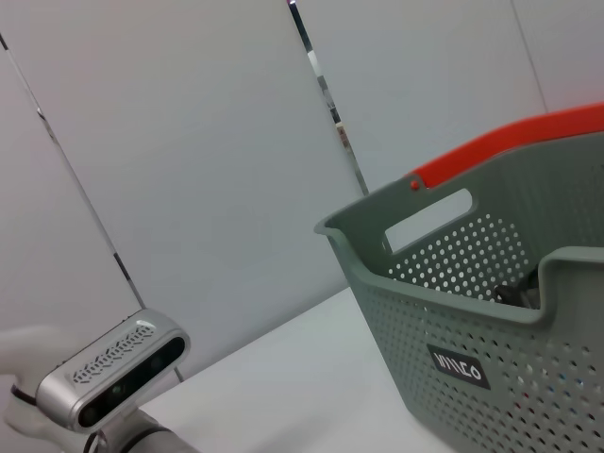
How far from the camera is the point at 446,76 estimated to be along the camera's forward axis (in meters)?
0.699

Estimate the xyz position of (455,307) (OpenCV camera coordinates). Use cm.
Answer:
(8.3, 4.3, 32.0)

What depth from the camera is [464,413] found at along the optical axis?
15.26 inches

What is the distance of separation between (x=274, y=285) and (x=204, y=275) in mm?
112

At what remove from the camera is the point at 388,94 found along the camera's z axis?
0.815 meters

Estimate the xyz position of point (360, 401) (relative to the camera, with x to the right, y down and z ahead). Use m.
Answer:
(0.054, 0.173, 0.577)

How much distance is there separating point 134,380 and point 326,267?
57.4 centimetres

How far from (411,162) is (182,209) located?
0.344 m

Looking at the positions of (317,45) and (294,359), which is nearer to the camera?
(294,359)

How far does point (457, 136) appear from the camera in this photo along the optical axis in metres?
0.729

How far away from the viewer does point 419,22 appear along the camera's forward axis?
707 millimetres

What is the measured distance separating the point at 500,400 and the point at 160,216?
0.615 metres

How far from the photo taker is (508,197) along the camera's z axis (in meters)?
0.571

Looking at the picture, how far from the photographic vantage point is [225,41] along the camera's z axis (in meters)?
0.846

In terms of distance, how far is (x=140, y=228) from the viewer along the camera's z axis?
0.836 metres

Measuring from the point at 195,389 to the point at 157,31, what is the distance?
50.5 cm

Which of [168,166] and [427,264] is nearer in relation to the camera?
[427,264]

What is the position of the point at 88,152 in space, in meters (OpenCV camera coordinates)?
(-0.306, -0.108, 0.804)

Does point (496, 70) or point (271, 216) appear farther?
point (271, 216)

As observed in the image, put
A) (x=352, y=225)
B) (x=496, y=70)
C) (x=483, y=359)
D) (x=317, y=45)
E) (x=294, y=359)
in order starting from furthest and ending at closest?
(x=317, y=45) → (x=294, y=359) → (x=496, y=70) → (x=352, y=225) → (x=483, y=359)

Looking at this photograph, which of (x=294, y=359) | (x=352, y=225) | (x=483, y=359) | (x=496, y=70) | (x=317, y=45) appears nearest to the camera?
(x=483, y=359)

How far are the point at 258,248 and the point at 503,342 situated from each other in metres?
0.616

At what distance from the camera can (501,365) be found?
320 mm
